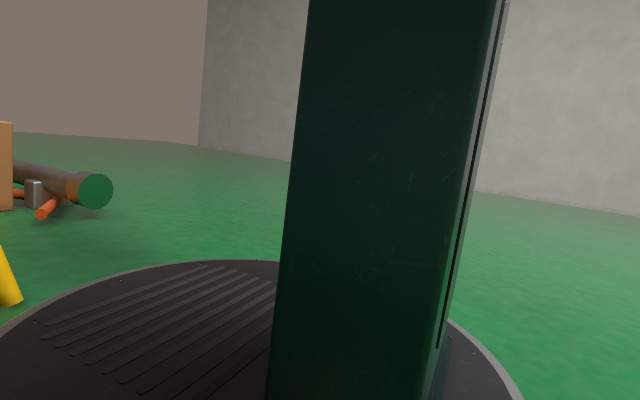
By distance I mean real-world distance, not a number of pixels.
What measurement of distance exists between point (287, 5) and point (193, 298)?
7.438 m

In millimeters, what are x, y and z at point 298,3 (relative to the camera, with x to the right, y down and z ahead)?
(-398, -3636, 6761)

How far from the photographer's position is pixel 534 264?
1812mm

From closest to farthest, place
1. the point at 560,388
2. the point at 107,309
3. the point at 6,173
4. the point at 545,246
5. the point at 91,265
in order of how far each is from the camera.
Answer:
1. the point at 107,309
2. the point at 560,388
3. the point at 91,265
4. the point at 6,173
5. the point at 545,246

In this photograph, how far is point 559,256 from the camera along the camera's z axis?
205.1cm

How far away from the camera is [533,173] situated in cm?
543.1

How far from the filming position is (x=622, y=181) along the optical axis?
16.396 ft

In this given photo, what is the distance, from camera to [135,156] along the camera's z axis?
4421mm

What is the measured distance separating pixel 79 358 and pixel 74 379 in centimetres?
3.0

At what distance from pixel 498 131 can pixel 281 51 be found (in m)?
4.153

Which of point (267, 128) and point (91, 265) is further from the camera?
point (267, 128)

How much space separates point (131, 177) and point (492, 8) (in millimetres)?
3099

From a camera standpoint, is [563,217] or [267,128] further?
[267,128]

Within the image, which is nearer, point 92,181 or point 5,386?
point 5,386

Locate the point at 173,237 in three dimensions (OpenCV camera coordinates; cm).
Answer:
(-60.4, 15.5, 150.8)

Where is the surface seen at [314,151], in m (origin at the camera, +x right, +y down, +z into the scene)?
(-0.003, -0.030, 0.229)

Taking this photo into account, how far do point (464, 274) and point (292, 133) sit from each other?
5885 mm

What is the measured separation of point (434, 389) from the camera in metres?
0.338

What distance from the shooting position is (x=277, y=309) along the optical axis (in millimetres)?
252

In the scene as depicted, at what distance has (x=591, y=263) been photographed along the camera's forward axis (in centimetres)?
198.4

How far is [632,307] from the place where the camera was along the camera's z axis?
4.516 ft

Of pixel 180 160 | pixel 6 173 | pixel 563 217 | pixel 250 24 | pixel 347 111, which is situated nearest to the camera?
pixel 347 111
